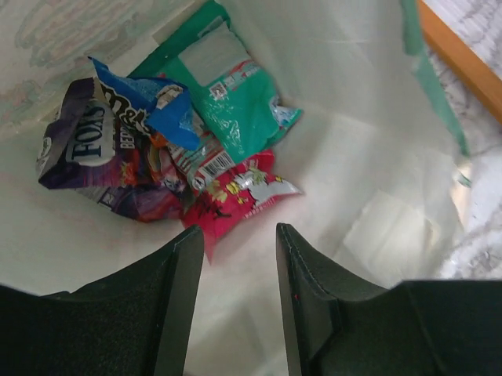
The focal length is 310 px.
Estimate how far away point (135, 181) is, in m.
0.24
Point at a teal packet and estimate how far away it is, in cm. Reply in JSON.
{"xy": [236, 99], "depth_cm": 26.4}
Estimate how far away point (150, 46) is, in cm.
27.1
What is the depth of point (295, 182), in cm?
24.7
